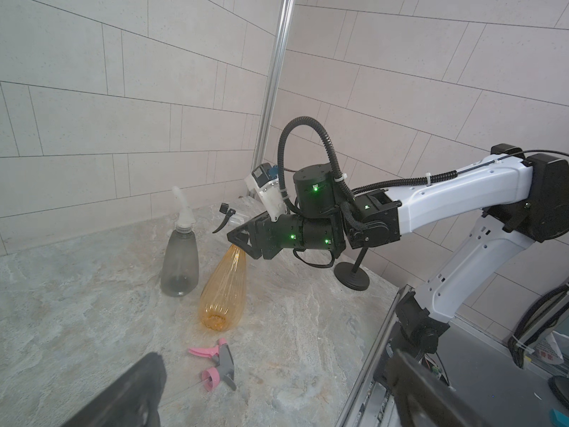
**How far does the grey bottle at (x=180, y=254) lie from the point of view of this shot?**
0.490 metres

**Let me know the depth of the orange bottle at (x=224, y=291).**
0.455 metres

**Please report the distance between the lens and the pink-and-grey nozzle at (x=221, y=362).**
0.412 metres

**Between the grey bottle at (x=180, y=254) and the orange bottle at (x=224, y=291), what's the distance?**
0.122 metres

**quick check: pixel (x=207, y=37) or pixel (x=200, y=351) closer to cam?**
pixel (x=200, y=351)

**Distance of pixel (x=338, y=53) from the lens?**
0.771 metres

